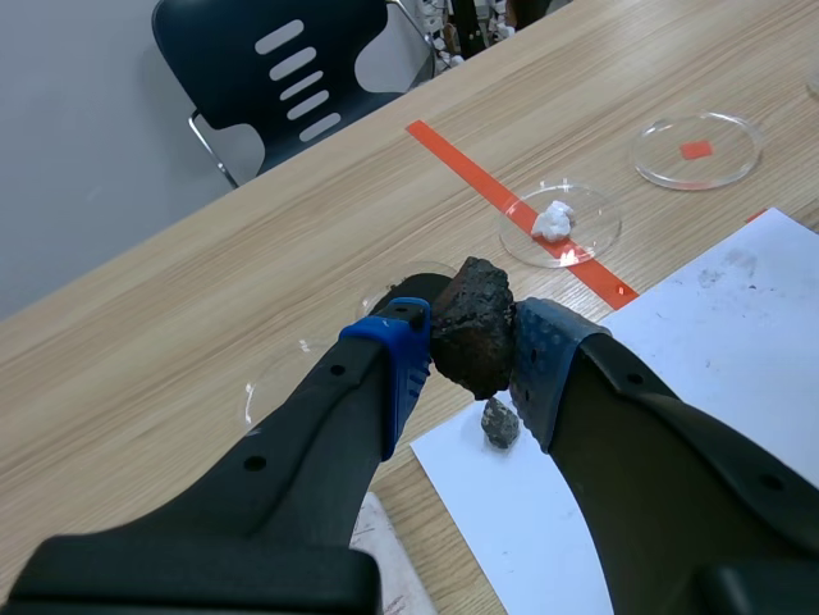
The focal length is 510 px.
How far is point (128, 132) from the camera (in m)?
0.95
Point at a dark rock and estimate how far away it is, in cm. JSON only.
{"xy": [499, 422], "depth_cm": 29.0}
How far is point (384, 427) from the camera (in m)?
0.12
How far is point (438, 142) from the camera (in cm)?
50.6
